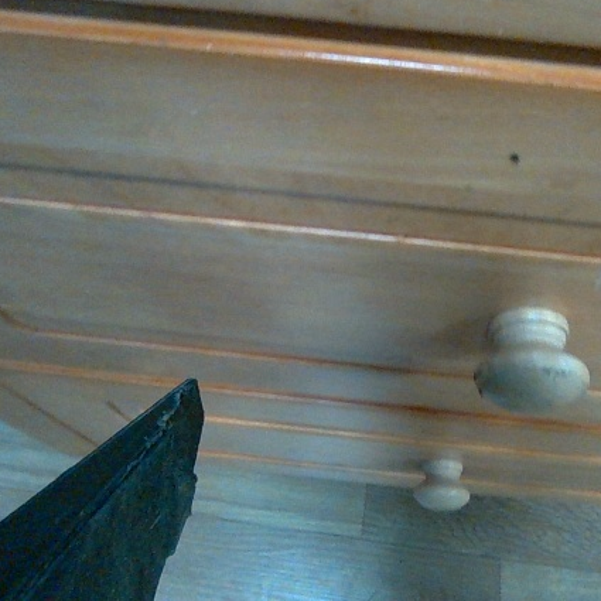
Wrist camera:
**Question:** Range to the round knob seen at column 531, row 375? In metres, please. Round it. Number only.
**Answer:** 0.11

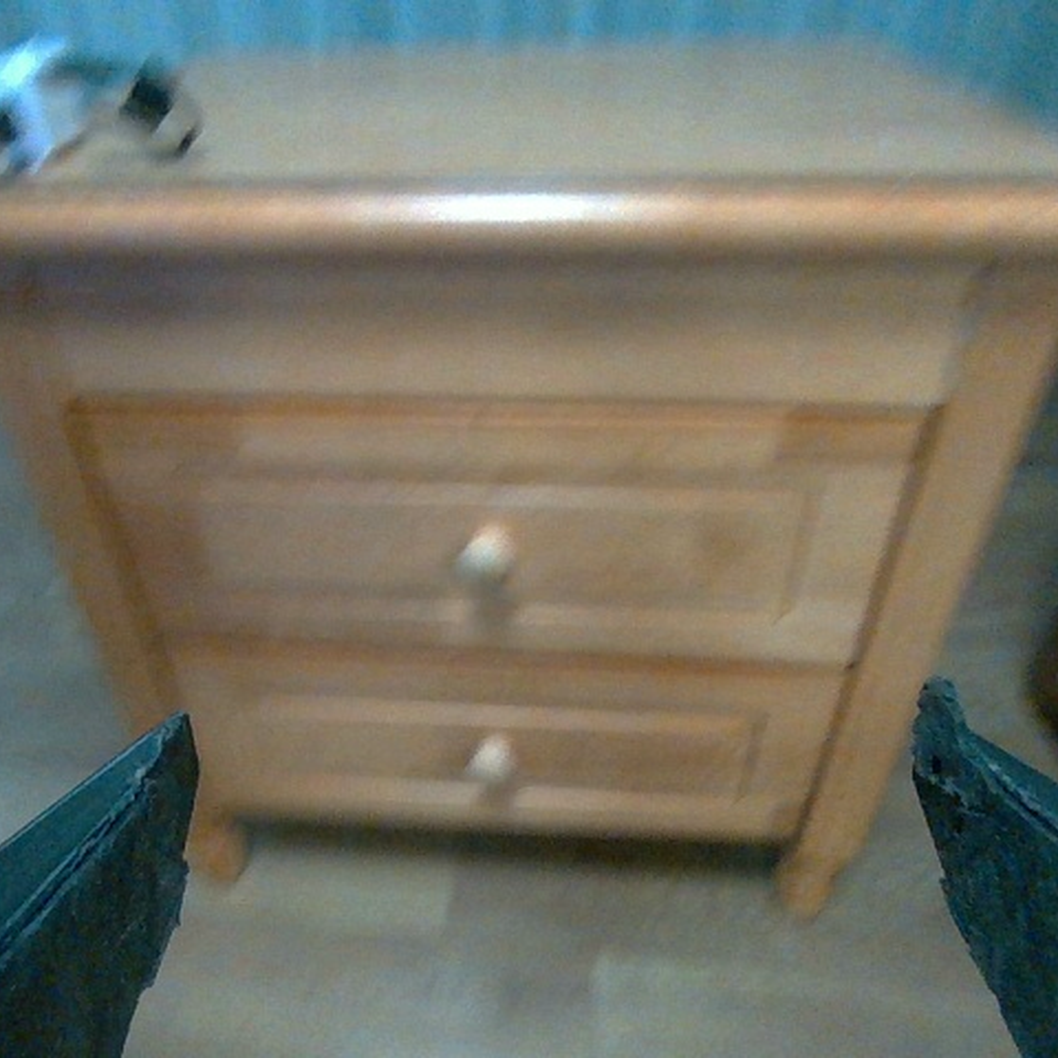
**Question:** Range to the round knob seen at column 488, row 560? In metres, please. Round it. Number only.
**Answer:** 0.41

